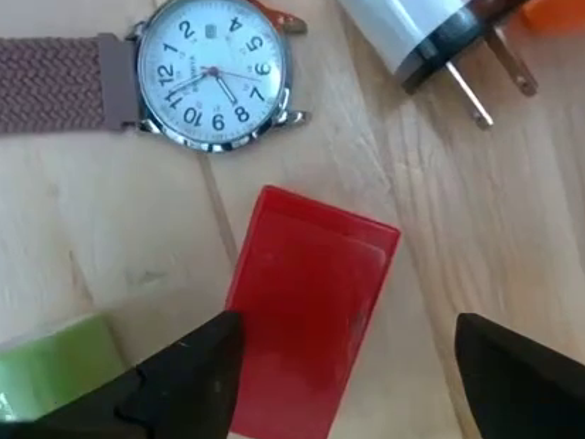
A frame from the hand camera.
- Which one is closer up, the white plug at (419, 37) or the watch at (207, 82)?
= white plug
- distance camera the red block at (310, 336)
Measure in inches.
= 4.3
- How much does the red block at (310, 336) measure along its longest side, in inches?
= 2.4
- Does the width of the red block at (310, 336) exceed 0.5 inches?
= yes
